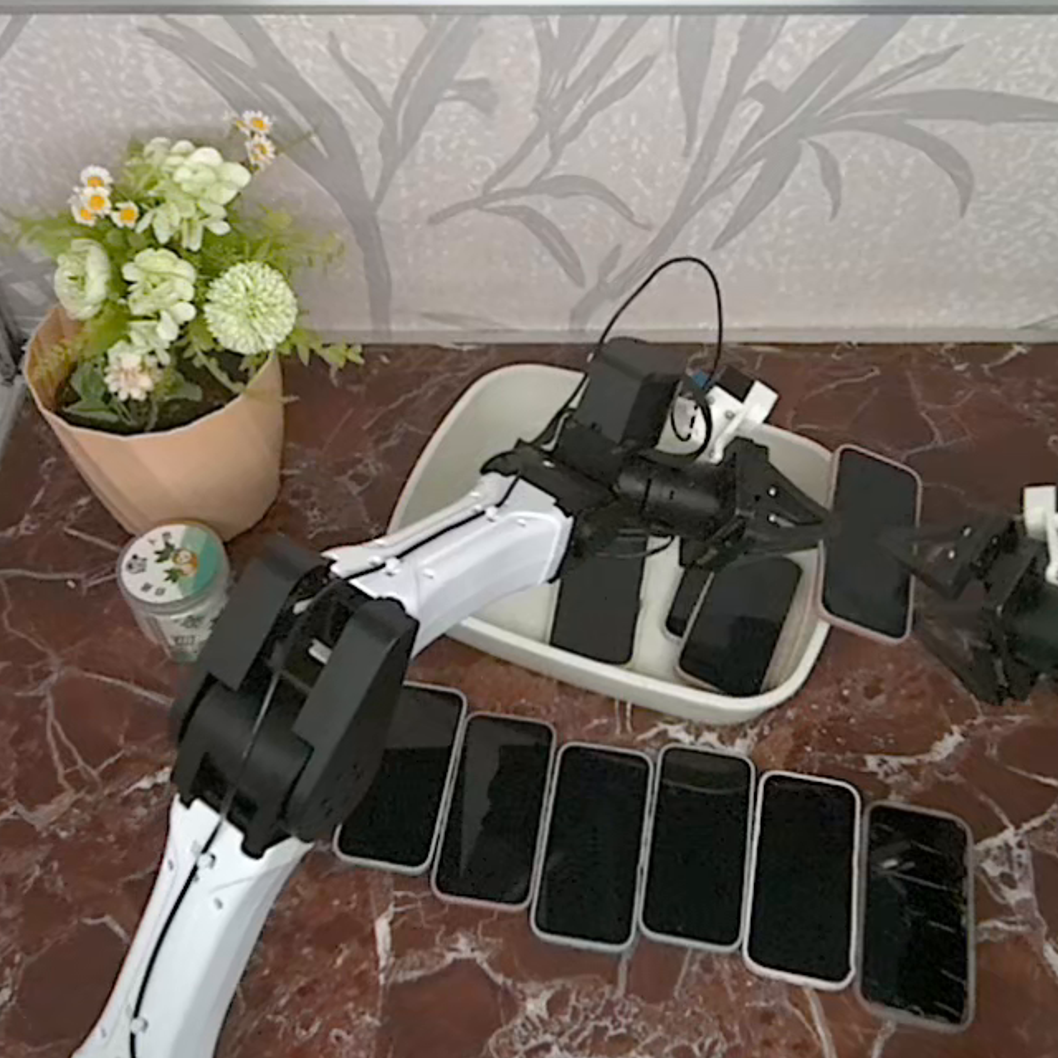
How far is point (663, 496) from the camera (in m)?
0.837
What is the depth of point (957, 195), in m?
1.151
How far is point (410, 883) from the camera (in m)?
0.880
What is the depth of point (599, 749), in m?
0.938
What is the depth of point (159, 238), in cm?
86.7
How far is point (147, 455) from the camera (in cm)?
94.1
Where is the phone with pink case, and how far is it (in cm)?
(495, 809), 57.2 cm
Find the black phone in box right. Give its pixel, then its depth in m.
(734, 635), 1.163 m
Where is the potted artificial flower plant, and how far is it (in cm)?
(157, 372), 94.9 cm
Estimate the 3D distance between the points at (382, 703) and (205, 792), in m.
0.117
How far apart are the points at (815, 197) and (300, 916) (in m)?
0.768
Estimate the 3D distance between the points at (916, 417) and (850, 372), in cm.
8.0
